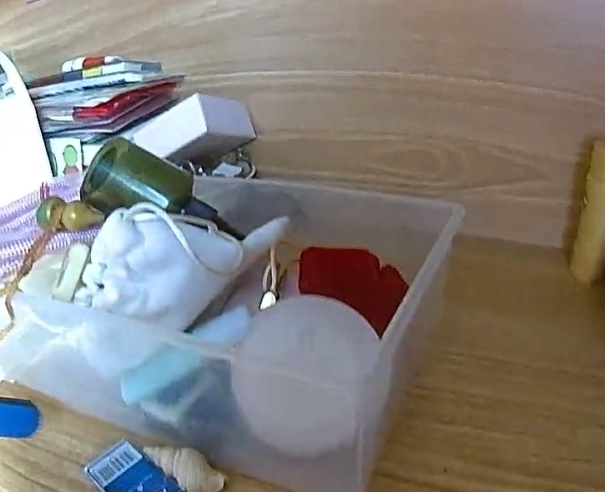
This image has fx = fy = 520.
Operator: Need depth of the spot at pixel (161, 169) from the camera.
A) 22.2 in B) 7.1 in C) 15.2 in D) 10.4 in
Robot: D)
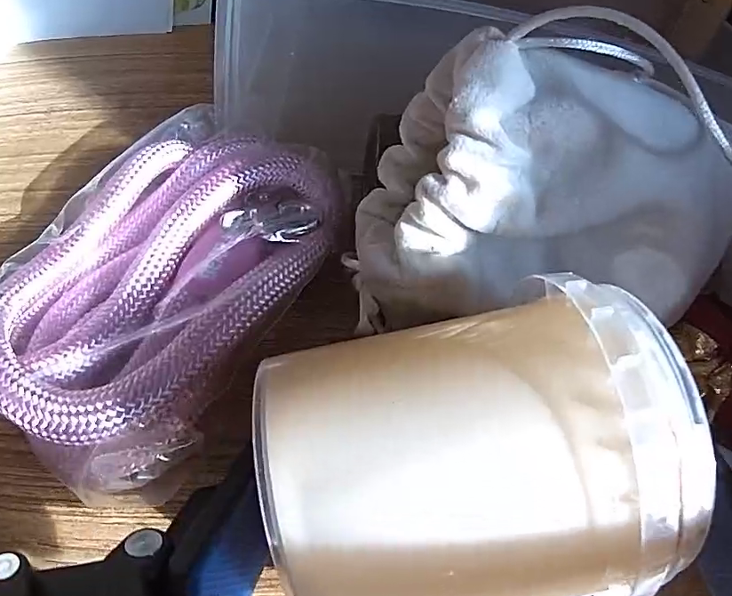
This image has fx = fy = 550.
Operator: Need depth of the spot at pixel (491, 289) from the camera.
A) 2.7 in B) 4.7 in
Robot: B)
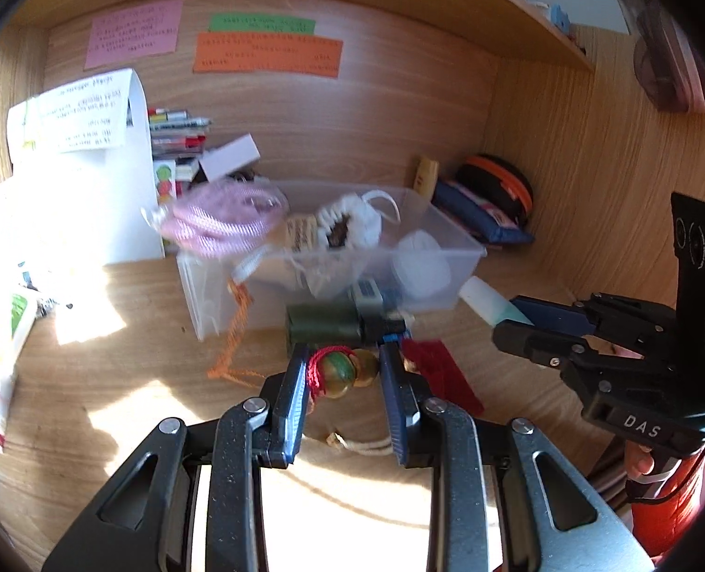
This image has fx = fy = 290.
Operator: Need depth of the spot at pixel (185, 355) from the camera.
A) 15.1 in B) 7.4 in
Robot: B)
